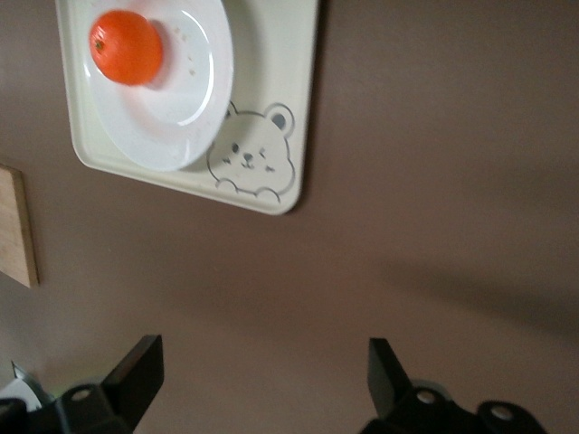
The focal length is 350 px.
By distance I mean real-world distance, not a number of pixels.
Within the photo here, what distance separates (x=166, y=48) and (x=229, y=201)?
0.188 m

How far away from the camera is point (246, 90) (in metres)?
0.363

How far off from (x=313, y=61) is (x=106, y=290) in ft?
1.648

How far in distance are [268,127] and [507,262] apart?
251 millimetres

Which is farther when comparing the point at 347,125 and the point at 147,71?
the point at 147,71

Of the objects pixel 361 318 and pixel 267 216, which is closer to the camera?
pixel 361 318

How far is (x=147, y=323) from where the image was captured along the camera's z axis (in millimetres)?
551

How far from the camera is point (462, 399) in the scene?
0.332m

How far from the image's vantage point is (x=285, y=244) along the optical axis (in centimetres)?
38.7

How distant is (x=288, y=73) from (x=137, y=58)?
168 millimetres

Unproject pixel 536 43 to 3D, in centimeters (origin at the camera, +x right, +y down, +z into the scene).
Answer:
(17.1, -12.2, 24.2)

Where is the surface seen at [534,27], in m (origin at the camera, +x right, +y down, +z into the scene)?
(0.168, -0.133, 0.241)

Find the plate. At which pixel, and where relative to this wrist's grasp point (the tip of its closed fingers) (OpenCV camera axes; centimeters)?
(172,127), offset (-13.5, -17.1, 26.1)

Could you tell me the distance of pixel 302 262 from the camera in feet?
1.251

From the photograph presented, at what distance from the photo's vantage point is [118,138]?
0.455 metres

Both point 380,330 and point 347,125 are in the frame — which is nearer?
point 347,125

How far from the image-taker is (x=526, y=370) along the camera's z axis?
298mm

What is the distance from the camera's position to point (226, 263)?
0.436 m
